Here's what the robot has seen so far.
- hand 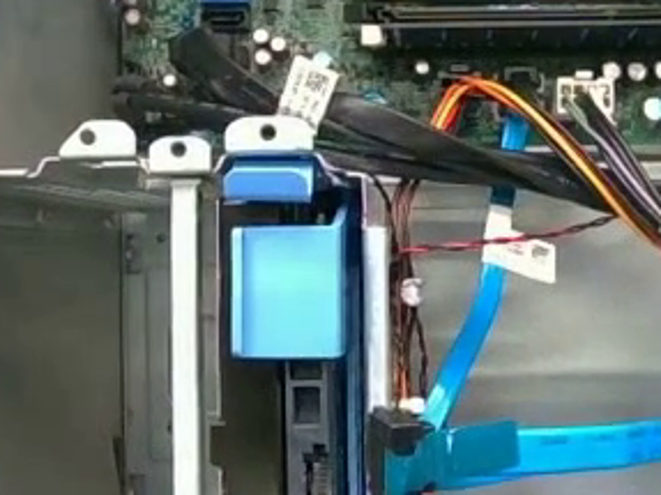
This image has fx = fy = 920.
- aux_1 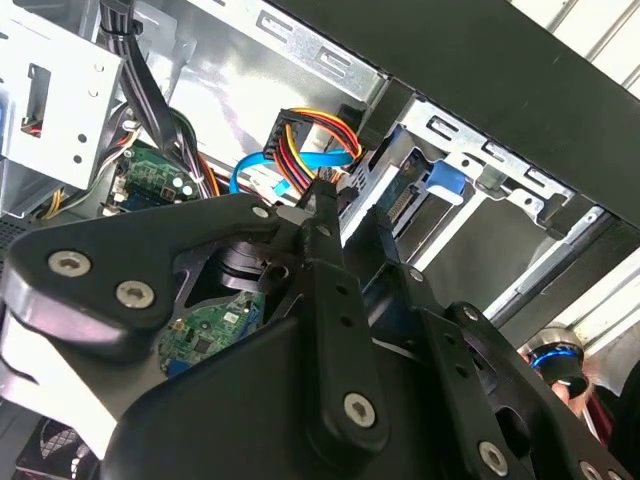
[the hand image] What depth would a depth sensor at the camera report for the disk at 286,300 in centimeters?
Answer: 18.3 centimetres
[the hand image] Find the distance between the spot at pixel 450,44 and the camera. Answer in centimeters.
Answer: 30.5 centimetres
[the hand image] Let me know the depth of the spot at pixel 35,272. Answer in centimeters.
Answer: 26.8 centimetres
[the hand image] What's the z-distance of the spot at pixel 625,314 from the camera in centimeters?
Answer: 32.9 centimetres
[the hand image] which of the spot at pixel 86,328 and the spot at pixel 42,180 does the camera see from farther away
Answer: The spot at pixel 86,328
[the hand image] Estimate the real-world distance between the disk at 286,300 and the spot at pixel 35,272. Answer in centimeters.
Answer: 11.3 centimetres
